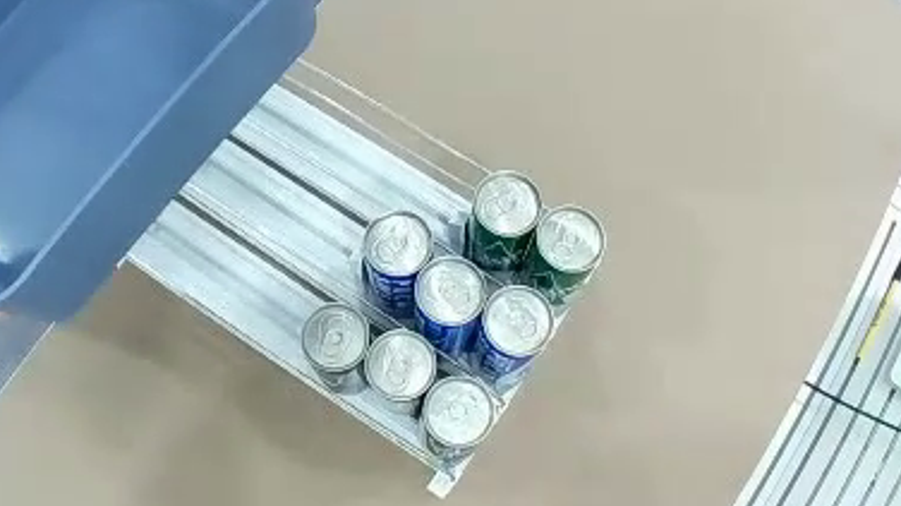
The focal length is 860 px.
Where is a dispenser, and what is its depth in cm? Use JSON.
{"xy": [283, 164], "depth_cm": 79.6}
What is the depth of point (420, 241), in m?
0.627
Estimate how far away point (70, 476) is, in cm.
73.9
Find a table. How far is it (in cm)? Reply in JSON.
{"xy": [703, 68], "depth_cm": 80.0}
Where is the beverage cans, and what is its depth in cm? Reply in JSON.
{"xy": [446, 298], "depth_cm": 60.7}
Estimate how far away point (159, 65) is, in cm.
56.2
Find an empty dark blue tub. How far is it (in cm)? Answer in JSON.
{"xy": [53, 68], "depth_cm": 56.5}
